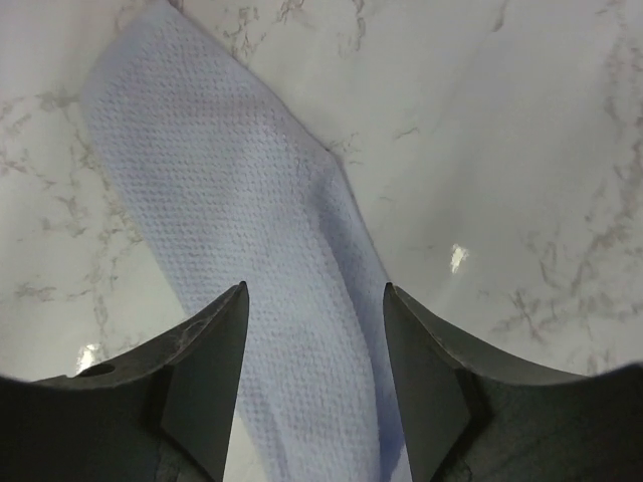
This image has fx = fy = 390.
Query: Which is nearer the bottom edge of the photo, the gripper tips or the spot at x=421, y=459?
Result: The spot at x=421, y=459.
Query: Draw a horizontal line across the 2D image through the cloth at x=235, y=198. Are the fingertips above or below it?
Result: Below.
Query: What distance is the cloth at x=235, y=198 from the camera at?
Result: 9.3 in.
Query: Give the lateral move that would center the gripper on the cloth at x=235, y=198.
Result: Left: 1.9 in.
